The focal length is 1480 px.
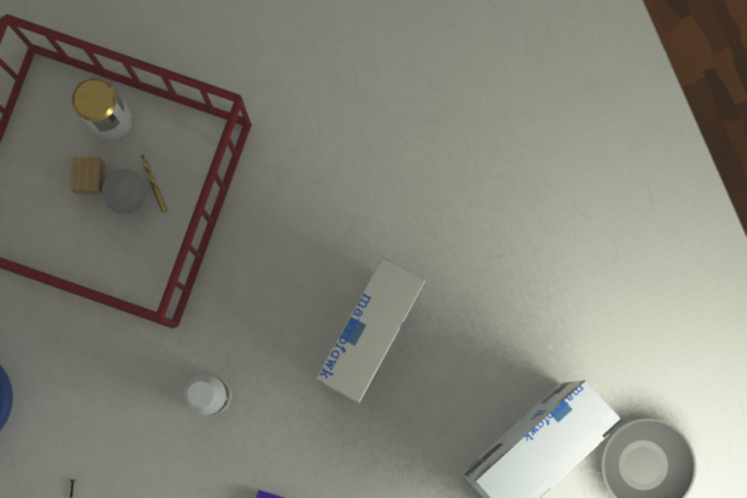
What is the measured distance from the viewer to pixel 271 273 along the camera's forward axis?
73.87 inches

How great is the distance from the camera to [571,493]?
185.2 centimetres

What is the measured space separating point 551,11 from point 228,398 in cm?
64.6

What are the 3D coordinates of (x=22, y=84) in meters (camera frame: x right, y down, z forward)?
(-0.447, -0.210, 1.891)

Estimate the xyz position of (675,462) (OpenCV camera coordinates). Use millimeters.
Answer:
(377, 266, 1846)

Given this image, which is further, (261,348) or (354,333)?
(261,348)

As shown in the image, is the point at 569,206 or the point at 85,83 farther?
the point at 569,206

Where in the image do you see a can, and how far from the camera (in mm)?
(102, 109), 1760 mm

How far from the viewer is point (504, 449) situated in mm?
1691

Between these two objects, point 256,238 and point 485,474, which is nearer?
point 485,474

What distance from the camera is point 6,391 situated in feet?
5.99

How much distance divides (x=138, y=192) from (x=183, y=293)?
0.456 feet

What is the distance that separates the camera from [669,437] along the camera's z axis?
184.1 cm

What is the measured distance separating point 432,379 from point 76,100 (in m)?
0.56

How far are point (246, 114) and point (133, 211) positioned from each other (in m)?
0.19

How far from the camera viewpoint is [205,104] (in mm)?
1887

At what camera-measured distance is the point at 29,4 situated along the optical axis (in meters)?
1.91

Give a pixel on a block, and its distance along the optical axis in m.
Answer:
(87, 175), 1.849 m

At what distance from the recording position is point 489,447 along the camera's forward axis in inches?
73.10
